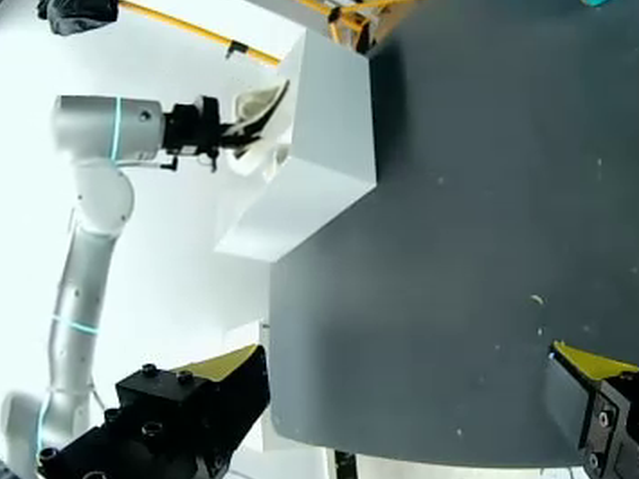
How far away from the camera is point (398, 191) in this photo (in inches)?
19.49

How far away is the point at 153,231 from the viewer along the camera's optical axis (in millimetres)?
1598

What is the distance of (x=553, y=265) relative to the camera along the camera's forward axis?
10.95 inches

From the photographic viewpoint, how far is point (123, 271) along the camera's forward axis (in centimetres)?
149.4

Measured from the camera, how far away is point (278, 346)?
75.2cm

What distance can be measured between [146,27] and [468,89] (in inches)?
80.25

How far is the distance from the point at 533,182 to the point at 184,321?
154.0 cm

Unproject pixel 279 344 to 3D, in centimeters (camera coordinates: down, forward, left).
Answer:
(20.9, 74.4, 8.5)

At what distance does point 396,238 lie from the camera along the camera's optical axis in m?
0.48

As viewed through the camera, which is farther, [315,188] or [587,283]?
[315,188]

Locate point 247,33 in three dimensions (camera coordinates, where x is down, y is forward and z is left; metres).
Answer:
(-1.239, 2.083, 0.506)

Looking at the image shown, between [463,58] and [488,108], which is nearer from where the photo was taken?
[488,108]

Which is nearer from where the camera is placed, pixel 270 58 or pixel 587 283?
pixel 587 283

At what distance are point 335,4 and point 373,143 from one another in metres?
2.19

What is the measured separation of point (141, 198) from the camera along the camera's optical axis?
1600 mm

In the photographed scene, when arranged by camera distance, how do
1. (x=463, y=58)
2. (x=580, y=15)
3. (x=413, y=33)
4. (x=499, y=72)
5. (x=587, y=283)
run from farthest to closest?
(x=413, y=33) > (x=463, y=58) > (x=499, y=72) > (x=580, y=15) > (x=587, y=283)

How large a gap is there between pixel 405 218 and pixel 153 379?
42.0 cm

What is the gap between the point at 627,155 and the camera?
0.742 ft

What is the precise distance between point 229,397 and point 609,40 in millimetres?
400

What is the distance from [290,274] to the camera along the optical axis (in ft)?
2.46

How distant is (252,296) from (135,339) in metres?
0.59

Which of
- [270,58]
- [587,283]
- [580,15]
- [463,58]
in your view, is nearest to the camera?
[587,283]

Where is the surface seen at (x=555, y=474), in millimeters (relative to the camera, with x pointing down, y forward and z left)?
(655, 731, -580)
